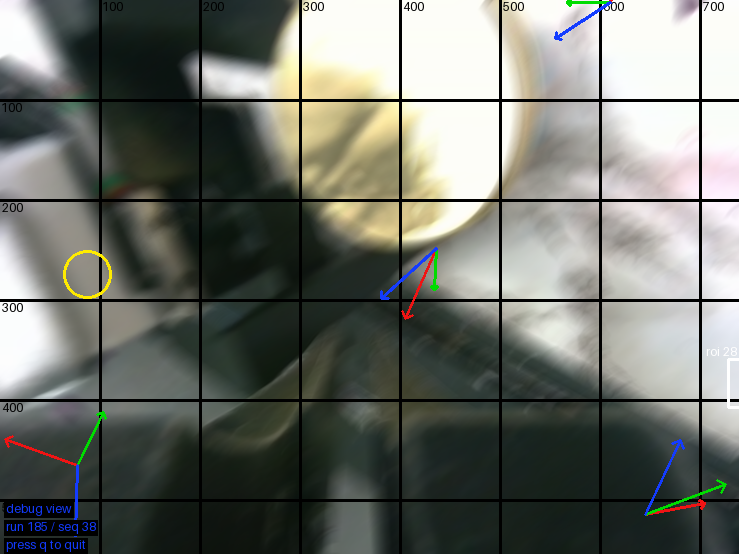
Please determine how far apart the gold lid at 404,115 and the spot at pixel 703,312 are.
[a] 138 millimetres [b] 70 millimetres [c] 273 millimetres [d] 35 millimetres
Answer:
a
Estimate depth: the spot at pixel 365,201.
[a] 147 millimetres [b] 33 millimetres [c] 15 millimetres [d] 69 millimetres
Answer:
a
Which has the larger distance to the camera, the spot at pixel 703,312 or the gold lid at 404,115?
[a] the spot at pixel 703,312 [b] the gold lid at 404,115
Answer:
a
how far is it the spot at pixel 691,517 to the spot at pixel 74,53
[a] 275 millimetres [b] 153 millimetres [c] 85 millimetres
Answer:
b
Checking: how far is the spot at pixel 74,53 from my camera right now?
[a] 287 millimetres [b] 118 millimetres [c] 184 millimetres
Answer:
b
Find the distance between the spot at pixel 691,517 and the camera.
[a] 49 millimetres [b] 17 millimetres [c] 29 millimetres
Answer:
c
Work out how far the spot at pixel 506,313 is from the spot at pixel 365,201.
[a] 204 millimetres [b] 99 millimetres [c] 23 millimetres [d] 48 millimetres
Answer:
b
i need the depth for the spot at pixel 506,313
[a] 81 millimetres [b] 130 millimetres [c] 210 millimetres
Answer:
c
